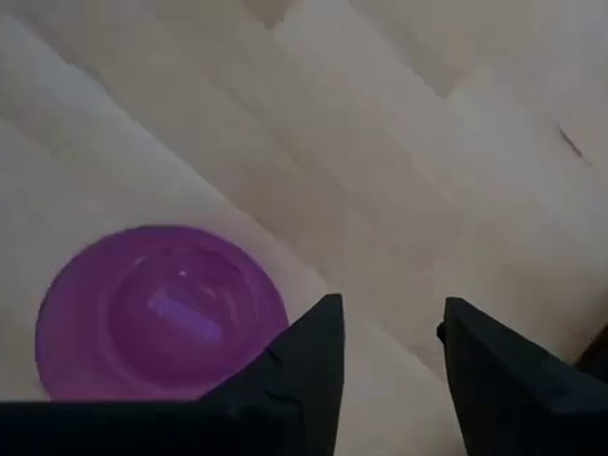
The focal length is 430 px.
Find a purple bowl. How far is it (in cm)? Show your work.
Pixel: (162, 313)
Edges: (37, 313), (286, 313)
Size in pixels = 286 − 37 = 249 px
True size ≈ 14.5 cm
Depth = focal length × true size ÷ size in pixels = 430 × 14.5 ÷ 249 = 25.0 cm
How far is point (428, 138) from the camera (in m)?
0.274
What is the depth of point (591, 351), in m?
0.316
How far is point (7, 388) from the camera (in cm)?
25.4
